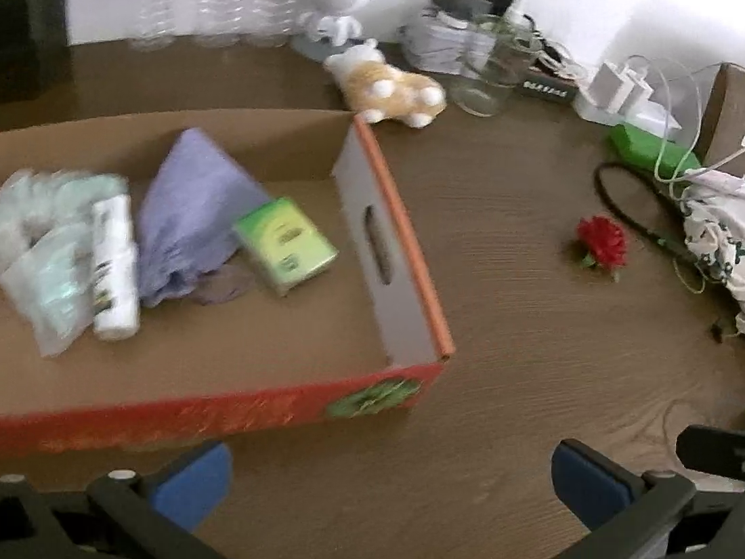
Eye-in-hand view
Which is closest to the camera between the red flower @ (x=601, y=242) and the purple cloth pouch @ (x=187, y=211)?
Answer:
The purple cloth pouch
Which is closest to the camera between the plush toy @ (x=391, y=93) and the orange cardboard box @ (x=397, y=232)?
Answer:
The orange cardboard box
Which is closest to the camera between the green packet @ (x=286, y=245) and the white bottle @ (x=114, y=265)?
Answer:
The white bottle
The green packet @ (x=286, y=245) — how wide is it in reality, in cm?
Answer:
5.4 cm
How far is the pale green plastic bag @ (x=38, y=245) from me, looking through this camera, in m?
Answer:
0.277 m
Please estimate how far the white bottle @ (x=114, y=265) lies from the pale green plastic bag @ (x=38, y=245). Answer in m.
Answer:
0.061 m
